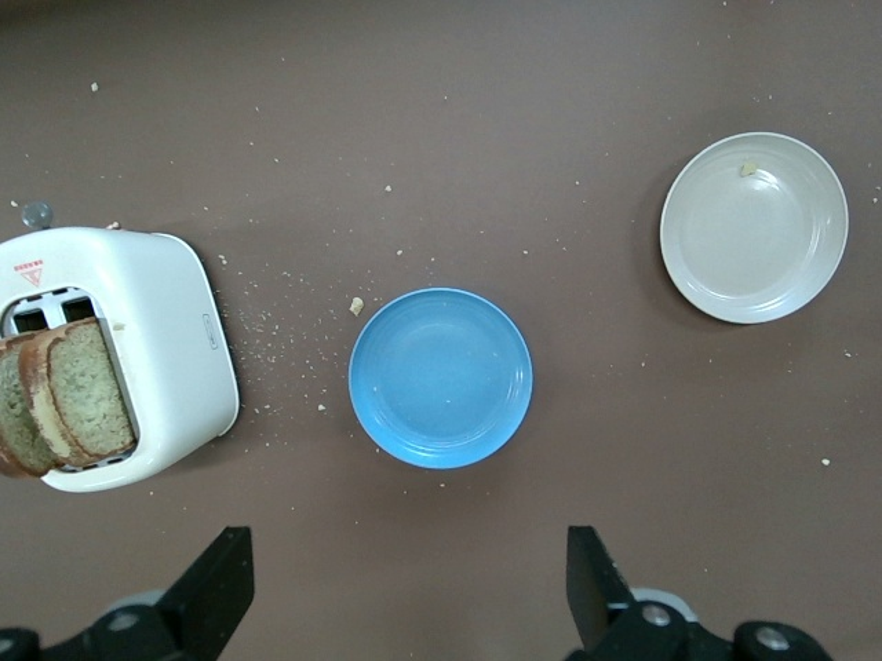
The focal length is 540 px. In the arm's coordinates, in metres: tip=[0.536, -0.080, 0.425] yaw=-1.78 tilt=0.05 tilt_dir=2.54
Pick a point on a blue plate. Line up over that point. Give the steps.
Blue plate: pixel (438, 368)
Going straight down, the gripper lands at: (444, 339)
Gap right in the image ≈ -0.007 m
Gap up in the image ≈ -0.032 m
Image right, in the arm's axes = (cos(yaw), sin(yaw)) = (cos(-1.78), sin(-1.78)) = (-0.208, -0.978)
Image up, in the arm's axes = (-sin(yaw), cos(yaw)) = (0.978, -0.208)
Move = gap right · image right + gap up · image up = -0.007 · (-0.208, -0.978) + (-0.032) · (0.978, -0.208) = (-0.030, 0.014) m
New position = tip + move = (0.536, -0.080) + (-0.030, 0.014) = (0.506, -0.066) m
Distance to move = √((-0.030)² + 0.014²) = 0.033 m
Lined up already (within 0.02 m)? 0.033 ≥ 0.02, so no
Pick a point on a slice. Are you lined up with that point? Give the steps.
Slice: pixel (65, 371)
Going straight down, the gripper lands at: (444, 339)
Gap right in the image ≈ -0.277 m
Gap up in the image ≈ 0.009 m (measured in the arm's xy plane; from this camera angle, the point appears below the landing spot)
Image right, in the arm's axes = (cos(yaw), sin(yaw)) = (cos(-1.78), sin(-1.78)) = (-0.208, -0.978)
Image up, in the arm's axes = (-sin(yaw), cos(yaw)) = (0.978, -0.208)
Move = gap right · image right + gap up · image up = -0.277 · (-0.208, -0.978) + 0.009 · (0.978, -0.208) = (0.066, 0.269) m
New position = tip + move = (0.536, -0.080) + (0.066, 0.269) = (0.602, 0.189) m
Distance to move = √(0.066² + 0.269²) = 0.277 m
Lined up (within 0.02 m)? 0.277 ≥ 0.02, so no
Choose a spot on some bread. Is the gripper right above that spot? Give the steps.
Bread: pixel (25, 455)
Going straight down, the gripper lands at: (444, 339)
Gap right in the image ≈ -0.305 m
Gap up in the image ≈ -0.051 m
Image right, in the arm's axes = (cos(yaw), sin(yaw)) = (cos(-1.78), sin(-1.78)) = (-0.208, -0.978)
Image up, in the arm's axes = (-sin(yaw), cos(yaw)) = (0.978, -0.208)
Move = gap right · image right + gap up · image up = -0.305 · (-0.208, -0.978) + (-0.051) · (0.978, -0.208) = (0.014, 0.309) m
New position = tip + move = (0.536, -0.080) + (0.014, 0.309) = (0.550, 0.229) m
Distance to move = √(0.014² + 0.309²) = 0.309 m
Lined up (within 0.02 m)? 0.309 ≥ 0.02, so no
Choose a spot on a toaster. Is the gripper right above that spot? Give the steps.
Toaster: pixel (139, 281)
Going straight down, the gripper lands at: (444, 339)
Gap right in the image ≈ -0.256 m
Gap up in the image ≈ 0.072 m
Image right, in the arm's axes = (cos(yaw), sin(yaw)) = (cos(-1.78), sin(-1.78)) = (-0.208, -0.978)
Image up, in the arm's axes = (-sin(yaw), cos(yaw)) = (0.978, -0.208)
Move = gap right · image right + gap up · image up = -0.256 · (-0.208, -0.978) + 0.072 · (0.978, -0.208) = (0.124, 0.235) m
New position = tip + move = (0.536, -0.080) + (0.124, 0.235) = (0.660, 0.155) m
Distance to move = √(0.124² + 0.235²) = 0.266 m
Lined up (within 0.02 m)? 0.266 ≥ 0.02, so no
